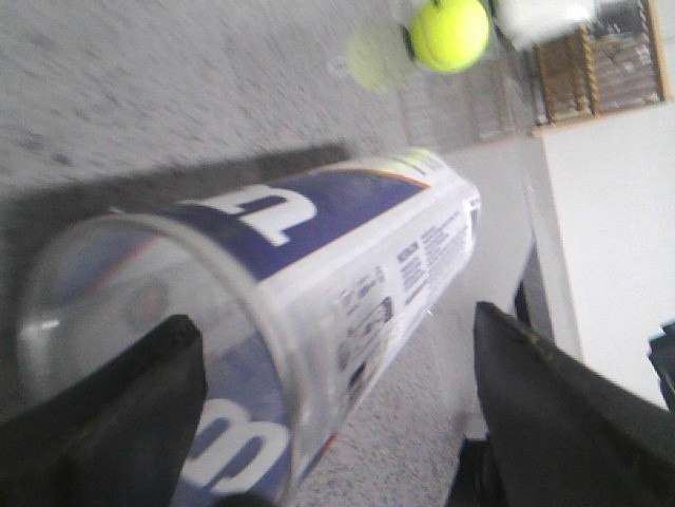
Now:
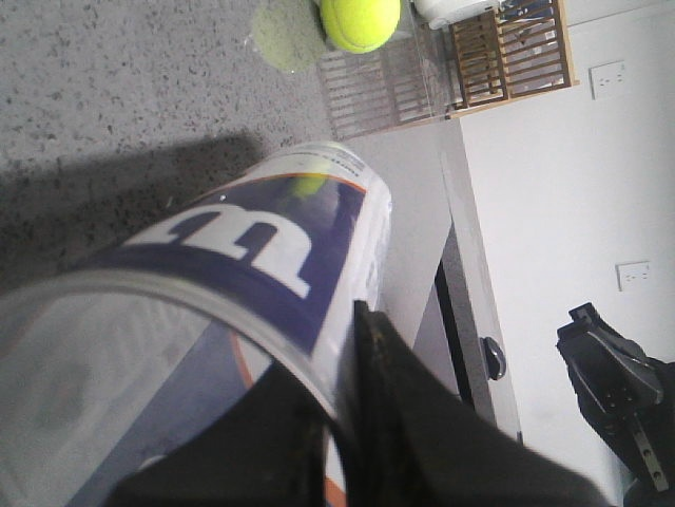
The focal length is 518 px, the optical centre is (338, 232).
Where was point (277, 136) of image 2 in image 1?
[370, 147]
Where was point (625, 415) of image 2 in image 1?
out of view
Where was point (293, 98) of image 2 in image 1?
[384, 113]
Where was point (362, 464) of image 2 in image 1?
on the gripper
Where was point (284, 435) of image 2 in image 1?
on the gripper
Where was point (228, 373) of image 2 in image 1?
hidden
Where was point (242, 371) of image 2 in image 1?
hidden
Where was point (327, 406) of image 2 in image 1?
moved
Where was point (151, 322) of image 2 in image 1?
hidden
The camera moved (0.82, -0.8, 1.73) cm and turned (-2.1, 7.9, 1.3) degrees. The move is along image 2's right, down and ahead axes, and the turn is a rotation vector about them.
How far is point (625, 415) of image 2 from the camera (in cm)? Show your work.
Match in image 1: out of view, so can't triangulate
Estimated depth ≈ 35.8 cm
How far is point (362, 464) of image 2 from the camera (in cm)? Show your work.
Match in image 1: it moves with the camera, so can't triangulate
Estimated depth ≈ 8.3 cm
